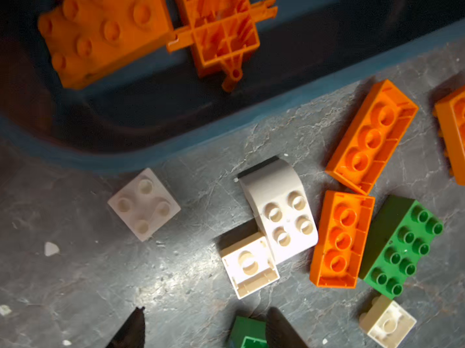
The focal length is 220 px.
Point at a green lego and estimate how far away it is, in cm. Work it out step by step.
Pixel: (405, 226)
Endpoints: (368, 284), (421, 205)
Size in pixels = sqrt((421 - 368)^2 + (284 - 205)^2) = 95 px
Real size ≈ 6.2 cm
Distance = focal length * real size / size in pixels = 220 * 6.2 / 95 = 14.4 cm
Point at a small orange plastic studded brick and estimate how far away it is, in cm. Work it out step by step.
Pixel: (388, 110)
Endpoints: (350, 123), (394, 149)
Size in pixels = sqrt((394 - 350)^2 + (149 - 123)^2) = 51 px
Real size ≈ 3.5 cm
Distance = focal length * real size / size in pixels = 220 * 3.5 / 51 = 15.1 cm
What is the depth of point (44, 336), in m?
0.147
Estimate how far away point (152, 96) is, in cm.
13.0
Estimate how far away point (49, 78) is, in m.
0.114
